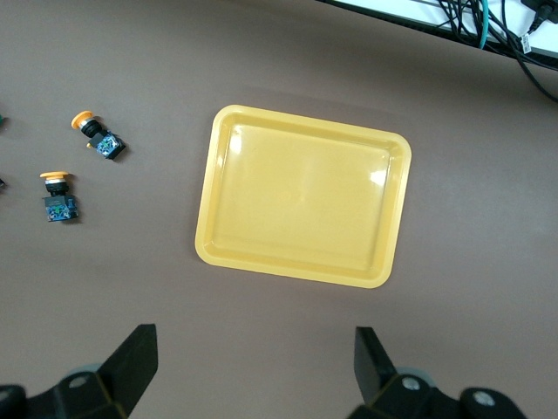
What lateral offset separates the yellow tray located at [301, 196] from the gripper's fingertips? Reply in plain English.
Maybe 5.0 centimeters to the right.
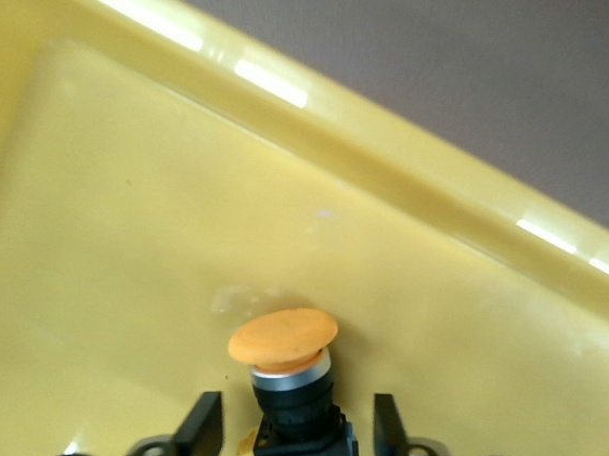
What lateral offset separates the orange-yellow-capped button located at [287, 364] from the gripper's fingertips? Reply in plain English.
Maybe 0.3 centimeters to the left.
